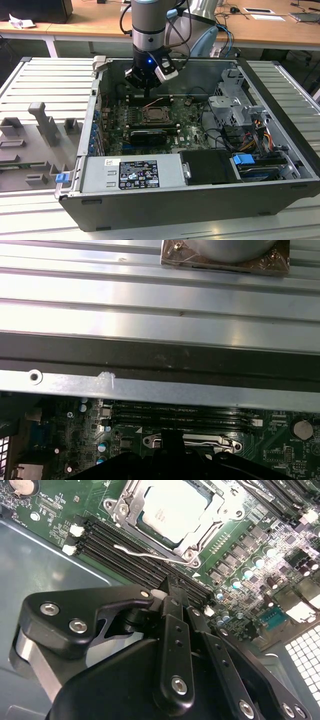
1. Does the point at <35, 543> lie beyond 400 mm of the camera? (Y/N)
N
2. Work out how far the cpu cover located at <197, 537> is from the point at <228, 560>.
Around 37 mm.
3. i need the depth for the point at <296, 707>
Approximately 81 mm.
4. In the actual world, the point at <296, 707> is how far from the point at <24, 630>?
Roughly 109 mm in a straight line.
